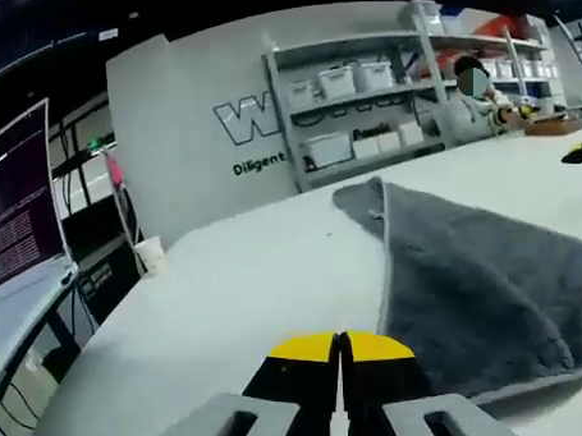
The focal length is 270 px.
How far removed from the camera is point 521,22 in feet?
7.762

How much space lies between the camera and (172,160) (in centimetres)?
247.7

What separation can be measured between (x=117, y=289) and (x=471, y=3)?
554.8 centimetres

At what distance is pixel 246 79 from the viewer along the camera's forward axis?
8.240ft

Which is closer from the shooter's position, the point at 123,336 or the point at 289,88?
the point at 123,336

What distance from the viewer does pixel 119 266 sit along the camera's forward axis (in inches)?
84.73

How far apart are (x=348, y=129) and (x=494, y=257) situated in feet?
8.880

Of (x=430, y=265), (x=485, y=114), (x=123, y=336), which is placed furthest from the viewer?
(x=485, y=114)

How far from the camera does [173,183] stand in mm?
2515

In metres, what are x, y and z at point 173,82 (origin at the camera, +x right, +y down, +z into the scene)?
(-1.251, -1.335, 2.325)

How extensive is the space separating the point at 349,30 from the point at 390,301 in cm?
317.0

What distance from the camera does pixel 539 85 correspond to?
254.1cm

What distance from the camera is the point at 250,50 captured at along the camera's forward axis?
2.450 metres

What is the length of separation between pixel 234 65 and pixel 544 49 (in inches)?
176.44

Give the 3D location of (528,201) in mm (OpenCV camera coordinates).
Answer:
(392, -26, 322)

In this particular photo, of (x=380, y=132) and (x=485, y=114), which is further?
(x=380, y=132)

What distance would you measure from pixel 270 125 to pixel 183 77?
3.522ft

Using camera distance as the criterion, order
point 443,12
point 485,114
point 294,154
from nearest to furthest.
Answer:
point 485,114, point 294,154, point 443,12

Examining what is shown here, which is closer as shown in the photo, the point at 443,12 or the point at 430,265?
the point at 430,265

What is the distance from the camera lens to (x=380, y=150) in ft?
7.831

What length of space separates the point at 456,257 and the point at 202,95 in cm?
279.2

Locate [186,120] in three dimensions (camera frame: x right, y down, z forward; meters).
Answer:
(-1.080, -0.945, 2.452)

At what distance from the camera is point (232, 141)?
103.07 inches
